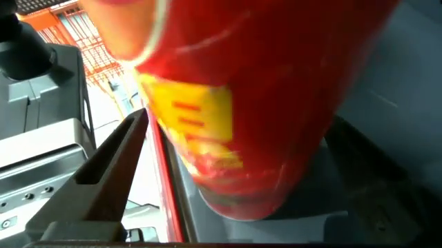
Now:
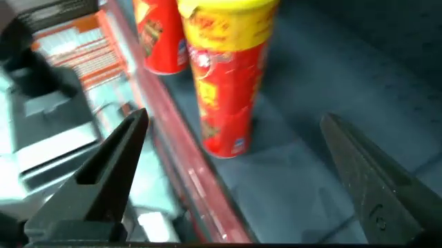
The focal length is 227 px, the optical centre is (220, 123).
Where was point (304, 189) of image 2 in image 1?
out of view
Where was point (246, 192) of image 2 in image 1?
out of view
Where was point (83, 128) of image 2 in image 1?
[66, 124]
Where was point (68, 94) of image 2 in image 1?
[60, 78]
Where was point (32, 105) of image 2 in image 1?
[16, 89]
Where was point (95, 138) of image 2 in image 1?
[76, 139]
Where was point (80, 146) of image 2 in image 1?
[55, 149]
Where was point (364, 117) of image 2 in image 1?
out of view
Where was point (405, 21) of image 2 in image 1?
out of view
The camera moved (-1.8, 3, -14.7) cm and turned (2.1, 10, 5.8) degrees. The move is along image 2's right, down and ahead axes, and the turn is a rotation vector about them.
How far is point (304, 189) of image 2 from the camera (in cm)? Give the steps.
In image 1: out of view, so can't triangulate
Depth by eye ≈ 28.8 cm
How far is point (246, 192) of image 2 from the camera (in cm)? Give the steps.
In image 1: out of view, so can't triangulate
Depth by eye ≈ 29.0 cm
